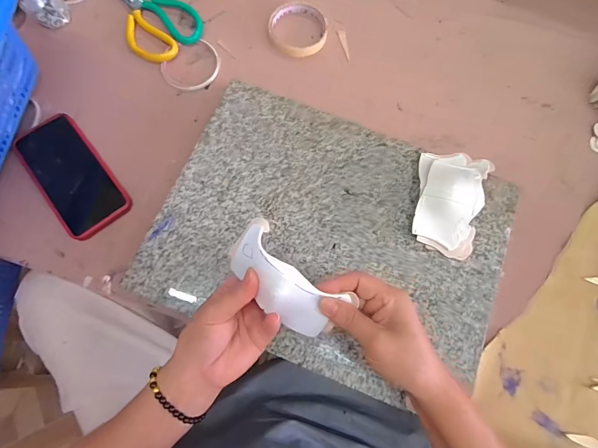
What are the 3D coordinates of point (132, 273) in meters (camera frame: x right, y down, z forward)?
(-0.187, 0.056, 0.394)

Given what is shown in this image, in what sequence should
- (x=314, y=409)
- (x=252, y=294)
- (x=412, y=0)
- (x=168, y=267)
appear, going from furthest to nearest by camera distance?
(x=412, y=0) → (x=314, y=409) → (x=168, y=267) → (x=252, y=294)

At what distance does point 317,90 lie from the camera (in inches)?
20.00

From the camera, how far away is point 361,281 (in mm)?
300

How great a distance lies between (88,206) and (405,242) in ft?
1.532

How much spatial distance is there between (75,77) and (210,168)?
246 mm

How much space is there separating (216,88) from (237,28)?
0.104 meters

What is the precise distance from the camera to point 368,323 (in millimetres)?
288

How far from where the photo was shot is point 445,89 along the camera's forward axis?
1.583 feet

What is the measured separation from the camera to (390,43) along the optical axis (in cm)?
51.8

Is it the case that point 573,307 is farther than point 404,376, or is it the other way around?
point 573,307

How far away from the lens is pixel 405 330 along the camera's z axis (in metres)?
0.278

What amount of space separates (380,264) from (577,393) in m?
0.261

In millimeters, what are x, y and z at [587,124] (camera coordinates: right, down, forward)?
(411, -141, 499)

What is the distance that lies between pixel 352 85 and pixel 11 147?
1.495ft

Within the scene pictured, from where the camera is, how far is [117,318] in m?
0.514

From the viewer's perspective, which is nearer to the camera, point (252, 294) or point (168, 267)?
point (252, 294)

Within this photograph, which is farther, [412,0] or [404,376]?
[412,0]

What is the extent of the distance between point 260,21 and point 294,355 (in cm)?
47.2

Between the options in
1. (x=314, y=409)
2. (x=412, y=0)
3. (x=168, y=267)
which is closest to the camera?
(x=168, y=267)

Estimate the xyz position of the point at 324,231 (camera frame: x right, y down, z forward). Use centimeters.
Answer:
(3.0, 0.9, 41.5)

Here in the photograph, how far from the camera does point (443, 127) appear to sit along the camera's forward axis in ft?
1.550

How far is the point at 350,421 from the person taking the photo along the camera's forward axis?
48.4 centimetres
